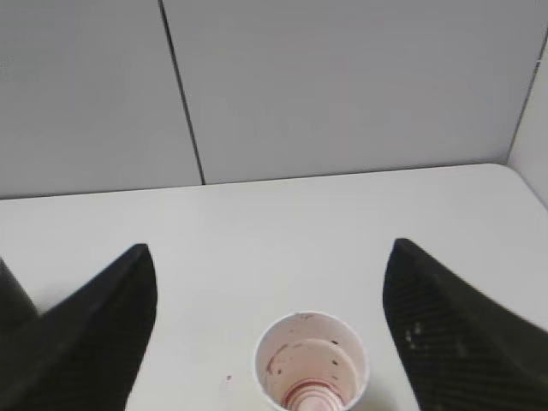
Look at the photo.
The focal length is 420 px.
To line up with the paper cup, the gripper must shift right.
The remaining forward travel before the fingers are even with the paper cup is 13 centimetres.
Viewed through the wrist-mounted camera, the paper cup is displaced vertically from the gripper's boresight by 17 centimetres down.
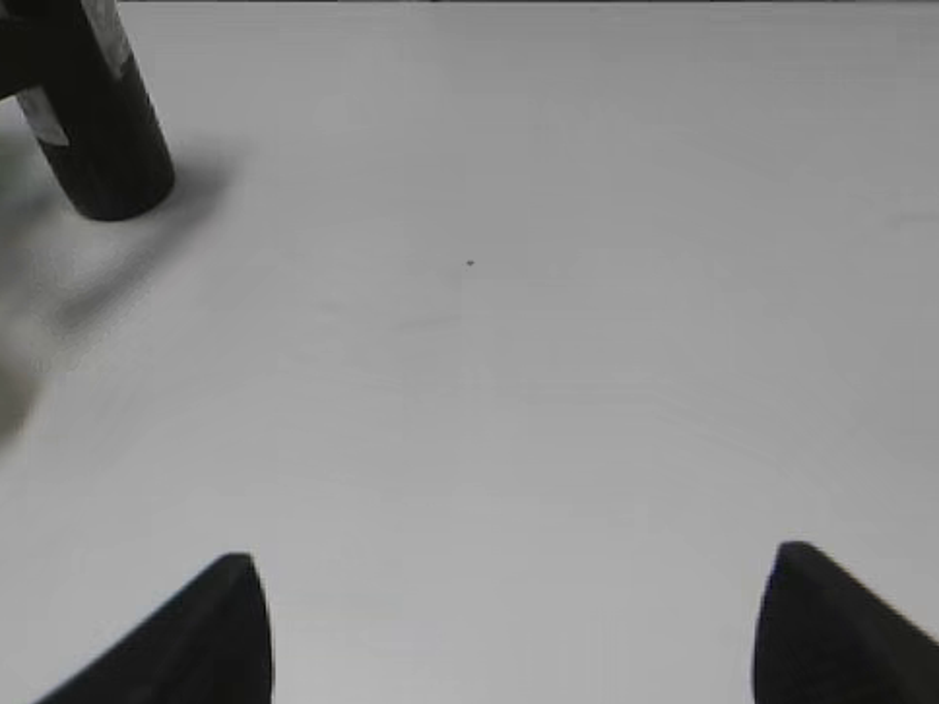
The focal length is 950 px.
To line up with the dark bottle, the gripper must shift left.
The remaining forward travel before the fingers are even with the dark bottle is 38 centimetres.
Viewed through the wrist-mounted camera, the dark bottle is displaced vertically from the gripper's boresight by 5 centimetres up.
